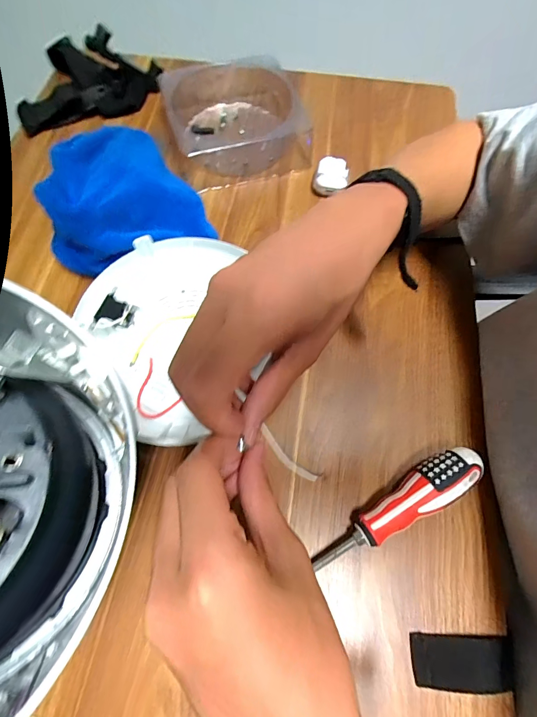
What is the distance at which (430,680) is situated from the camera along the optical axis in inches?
9.85

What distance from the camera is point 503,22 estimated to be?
1.082 ft

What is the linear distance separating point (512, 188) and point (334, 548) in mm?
317

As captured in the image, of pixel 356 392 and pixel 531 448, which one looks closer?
pixel 531 448

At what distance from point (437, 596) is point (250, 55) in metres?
0.659

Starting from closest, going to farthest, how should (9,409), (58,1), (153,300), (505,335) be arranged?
(9,409) < (505,335) < (153,300) < (58,1)

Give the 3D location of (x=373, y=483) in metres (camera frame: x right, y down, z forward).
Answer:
(0.092, 0.110, 0.306)

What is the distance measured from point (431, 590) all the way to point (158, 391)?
11.18 inches

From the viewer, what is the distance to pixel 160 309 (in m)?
0.358

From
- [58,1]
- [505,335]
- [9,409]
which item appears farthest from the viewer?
[58,1]

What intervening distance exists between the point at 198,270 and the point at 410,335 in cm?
23.2

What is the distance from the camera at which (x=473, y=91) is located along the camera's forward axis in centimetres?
42.4

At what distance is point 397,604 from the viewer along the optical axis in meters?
0.273

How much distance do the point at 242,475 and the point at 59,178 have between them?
30.3cm

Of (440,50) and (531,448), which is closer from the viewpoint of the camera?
(531,448)

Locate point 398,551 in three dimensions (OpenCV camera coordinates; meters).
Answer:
(0.107, 0.160, 0.287)

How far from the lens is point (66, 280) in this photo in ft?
1.287

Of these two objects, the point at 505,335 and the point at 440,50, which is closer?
the point at 505,335

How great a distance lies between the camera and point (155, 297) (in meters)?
0.358

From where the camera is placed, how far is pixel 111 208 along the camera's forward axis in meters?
0.327

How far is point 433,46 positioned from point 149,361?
43.0cm

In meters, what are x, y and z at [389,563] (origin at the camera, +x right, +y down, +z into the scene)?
(0.099, 0.168, 0.284)

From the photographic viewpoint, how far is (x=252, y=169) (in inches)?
18.45
